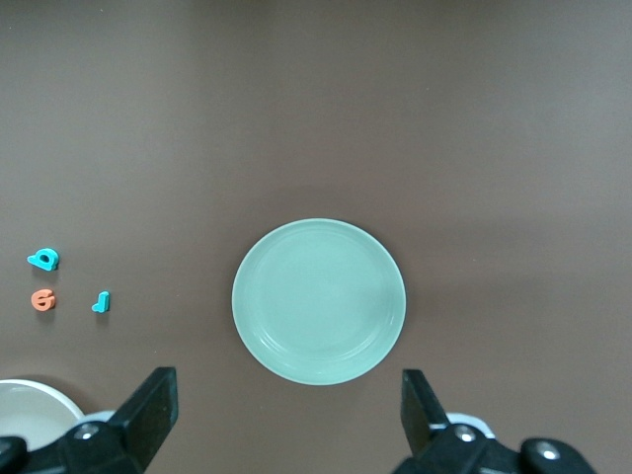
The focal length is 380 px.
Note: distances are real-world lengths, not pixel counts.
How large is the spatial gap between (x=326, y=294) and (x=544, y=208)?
268 mm

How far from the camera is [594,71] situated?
0.406 m

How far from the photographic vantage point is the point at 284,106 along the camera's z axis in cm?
43.0

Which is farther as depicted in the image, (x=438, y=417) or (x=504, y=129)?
(x=504, y=129)

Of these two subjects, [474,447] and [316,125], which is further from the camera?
[316,125]

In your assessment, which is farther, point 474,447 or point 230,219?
point 230,219

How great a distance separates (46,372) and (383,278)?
1.498ft

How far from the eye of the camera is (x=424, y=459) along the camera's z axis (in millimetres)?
91

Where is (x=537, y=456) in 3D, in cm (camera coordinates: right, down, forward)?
(5.5, 5.4, 9.4)

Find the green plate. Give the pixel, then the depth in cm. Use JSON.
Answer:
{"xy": [318, 299], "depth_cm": 45.6}

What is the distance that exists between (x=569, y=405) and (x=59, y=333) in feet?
2.119

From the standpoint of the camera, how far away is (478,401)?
0.467 m

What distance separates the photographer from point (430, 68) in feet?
1.362

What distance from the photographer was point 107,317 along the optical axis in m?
0.482

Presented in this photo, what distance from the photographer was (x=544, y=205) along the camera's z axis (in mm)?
430

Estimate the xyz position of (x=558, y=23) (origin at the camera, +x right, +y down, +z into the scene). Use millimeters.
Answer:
(254, -228, 401)

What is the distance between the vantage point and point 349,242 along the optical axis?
0.441m

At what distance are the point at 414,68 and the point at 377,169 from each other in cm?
11.5
